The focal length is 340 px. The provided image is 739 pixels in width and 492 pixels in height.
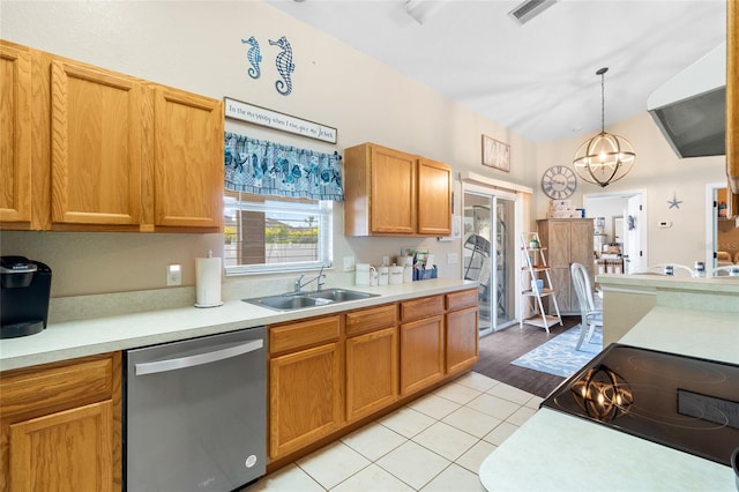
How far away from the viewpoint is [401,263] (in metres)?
3.54

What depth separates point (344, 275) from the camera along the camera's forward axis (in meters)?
3.11

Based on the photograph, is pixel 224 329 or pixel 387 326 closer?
pixel 224 329

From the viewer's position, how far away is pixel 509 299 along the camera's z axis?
18.0ft

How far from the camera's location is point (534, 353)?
411 cm

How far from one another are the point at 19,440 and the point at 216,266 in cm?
111

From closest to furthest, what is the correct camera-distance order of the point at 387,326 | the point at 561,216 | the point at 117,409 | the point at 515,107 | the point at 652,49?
the point at 117,409, the point at 387,326, the point at 652,49, the point at 515,107, the point at 561,216

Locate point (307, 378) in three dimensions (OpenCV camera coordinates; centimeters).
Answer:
(-38, 82, 211)

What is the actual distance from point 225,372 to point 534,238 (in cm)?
529

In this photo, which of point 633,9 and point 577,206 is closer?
point 633,9

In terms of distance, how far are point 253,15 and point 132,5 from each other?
796 millimetres

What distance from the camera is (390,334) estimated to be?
8.61 feet

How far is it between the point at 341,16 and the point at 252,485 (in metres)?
3.36

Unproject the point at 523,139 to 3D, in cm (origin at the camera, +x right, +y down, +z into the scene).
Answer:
(266, -184, 589)

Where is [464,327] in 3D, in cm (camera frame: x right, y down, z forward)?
(94, 80, 336)

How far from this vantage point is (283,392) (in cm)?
201

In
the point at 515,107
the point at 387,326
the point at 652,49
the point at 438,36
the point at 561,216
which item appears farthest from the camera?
the point at 561,216

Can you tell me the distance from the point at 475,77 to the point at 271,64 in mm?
2372

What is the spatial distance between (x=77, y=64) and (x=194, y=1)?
3.28 feet

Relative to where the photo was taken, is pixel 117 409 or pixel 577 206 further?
pixel 577 206

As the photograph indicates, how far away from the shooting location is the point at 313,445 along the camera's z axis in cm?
225

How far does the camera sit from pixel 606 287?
7.54ft

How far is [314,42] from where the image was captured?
2.89 meters
